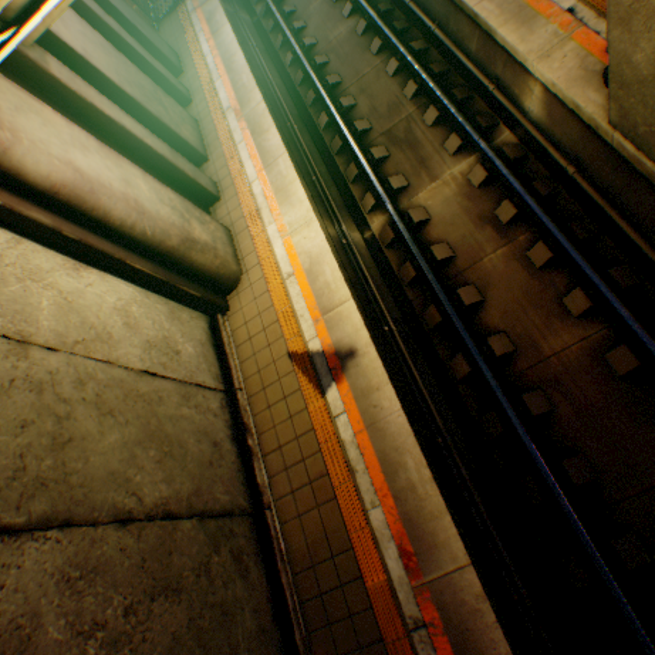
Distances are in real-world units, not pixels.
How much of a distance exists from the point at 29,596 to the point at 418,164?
8.79 m

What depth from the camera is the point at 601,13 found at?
6701 millimetres

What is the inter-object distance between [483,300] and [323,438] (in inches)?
139

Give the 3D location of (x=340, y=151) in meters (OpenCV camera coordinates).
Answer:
(0.30, -4.17, 10.33)

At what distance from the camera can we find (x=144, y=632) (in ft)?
15.9

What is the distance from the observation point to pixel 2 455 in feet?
14.6

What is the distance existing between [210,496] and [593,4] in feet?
31.1

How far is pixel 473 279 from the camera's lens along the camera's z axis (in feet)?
26.0

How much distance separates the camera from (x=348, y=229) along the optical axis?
9.31 metres

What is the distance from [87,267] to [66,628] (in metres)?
4.40

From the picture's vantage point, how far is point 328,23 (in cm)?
1196

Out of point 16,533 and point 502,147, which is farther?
point 502,147

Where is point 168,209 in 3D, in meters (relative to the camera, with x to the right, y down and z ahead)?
(-2.77, -2.08, 7.77)

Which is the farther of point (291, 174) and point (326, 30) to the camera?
point (326, 30)

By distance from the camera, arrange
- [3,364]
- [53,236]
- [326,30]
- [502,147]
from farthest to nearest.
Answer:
[326,30]
[502,147]
[53,236]
[3,364]

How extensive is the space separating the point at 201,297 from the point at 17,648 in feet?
17.7

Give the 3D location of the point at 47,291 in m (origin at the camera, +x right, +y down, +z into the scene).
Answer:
(-3.58, -0.48, 5.83)

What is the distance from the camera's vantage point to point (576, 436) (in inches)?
258

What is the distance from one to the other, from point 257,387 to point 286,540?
2.41 metres

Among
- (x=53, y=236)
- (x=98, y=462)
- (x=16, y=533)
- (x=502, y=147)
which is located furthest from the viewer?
(x=502, y=147)

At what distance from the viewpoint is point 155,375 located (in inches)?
266

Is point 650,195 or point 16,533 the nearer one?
point 16,533

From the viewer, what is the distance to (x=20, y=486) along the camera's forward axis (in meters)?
4.48
